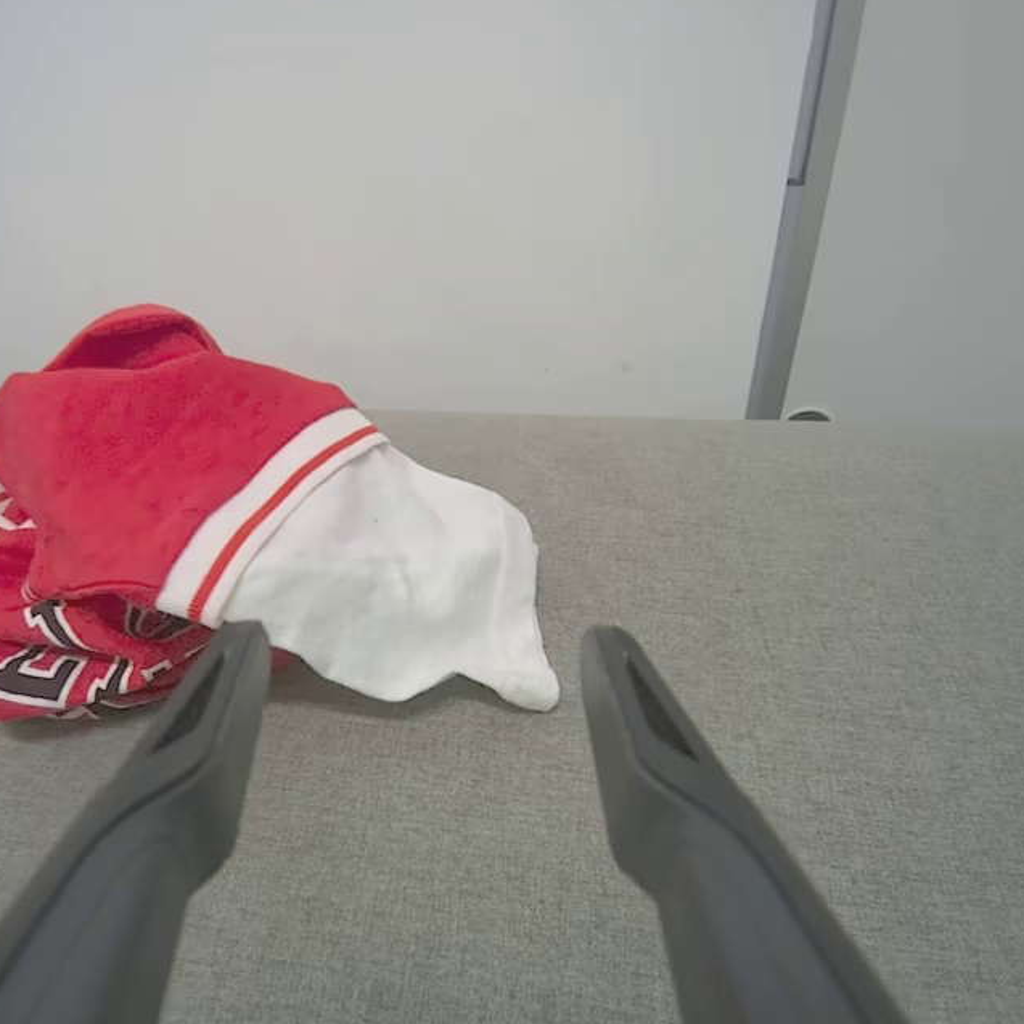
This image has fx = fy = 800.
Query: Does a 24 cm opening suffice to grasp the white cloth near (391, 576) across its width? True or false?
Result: True.
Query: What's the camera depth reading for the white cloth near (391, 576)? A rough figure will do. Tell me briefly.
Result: Approximately 26 cm.
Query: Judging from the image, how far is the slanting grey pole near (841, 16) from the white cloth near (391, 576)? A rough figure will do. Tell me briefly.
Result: Just about 52 cm.
